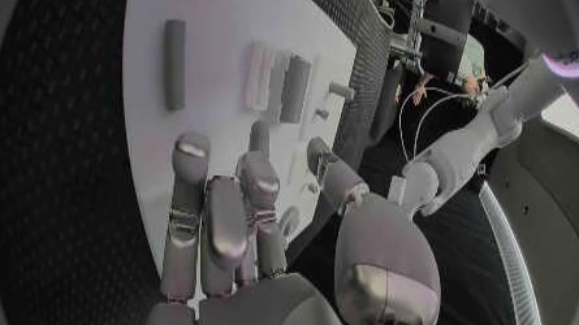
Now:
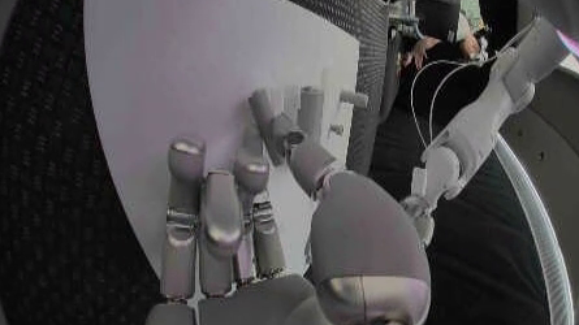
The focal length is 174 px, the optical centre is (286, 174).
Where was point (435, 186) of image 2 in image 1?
[412, 198]
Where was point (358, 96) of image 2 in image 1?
[346, 90]
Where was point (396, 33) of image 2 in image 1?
[398, 63]
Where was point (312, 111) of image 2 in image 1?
[300, 76]
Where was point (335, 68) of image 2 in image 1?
[328, 60]
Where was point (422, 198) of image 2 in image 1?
[397, 205]
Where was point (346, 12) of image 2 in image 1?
[348, 18]
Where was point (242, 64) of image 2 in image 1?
[249, 20]
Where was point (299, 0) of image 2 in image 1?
out of view
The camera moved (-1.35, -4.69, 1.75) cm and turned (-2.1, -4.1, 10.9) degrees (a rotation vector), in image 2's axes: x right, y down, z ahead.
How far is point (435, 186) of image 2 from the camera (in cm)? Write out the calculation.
Match in image 1: (412, 198)
Lens distortion: too large to triangulate
Depth: about 29.1 cm
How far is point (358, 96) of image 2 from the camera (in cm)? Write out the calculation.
Match in image 1: (346, 90)
Lens distortion: too large to triangulate
Depth: about 23.8 cm
